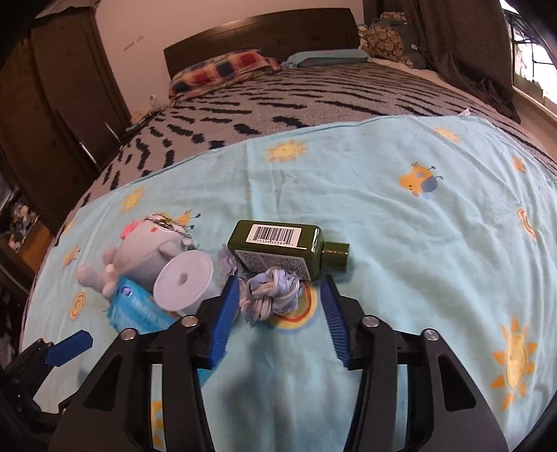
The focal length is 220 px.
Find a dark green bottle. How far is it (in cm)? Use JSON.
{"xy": [281, 249], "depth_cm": 13.0}
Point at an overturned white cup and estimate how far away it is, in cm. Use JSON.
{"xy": [184, 280], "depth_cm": 12.9}
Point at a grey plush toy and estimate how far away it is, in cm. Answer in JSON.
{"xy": [139, 253], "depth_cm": 13.6}
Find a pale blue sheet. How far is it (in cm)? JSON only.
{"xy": [382, 195], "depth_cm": 19.0}
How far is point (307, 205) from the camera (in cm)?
20.3
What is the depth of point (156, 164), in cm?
42.5
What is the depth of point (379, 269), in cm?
13.9
